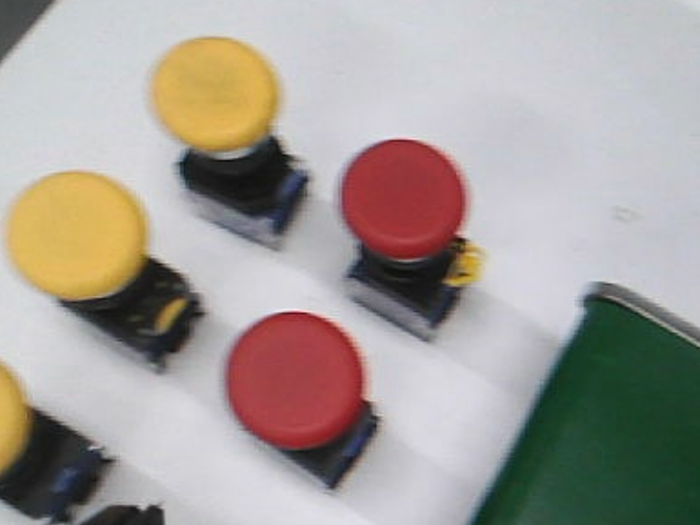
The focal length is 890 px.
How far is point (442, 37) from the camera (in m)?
0.363
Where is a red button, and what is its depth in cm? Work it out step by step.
Position in the image: (293, 367)
Opposite edges: (226, 380), (362, 380)
Size in the image = 362 − 226 = 136 px
True size ≈ 3.6 cm
Depth = focal length × true size ÷ size in the image = 890 × 3.6 ÷ 136 = 23.6 cm
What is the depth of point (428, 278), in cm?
28.8
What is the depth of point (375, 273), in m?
0.288
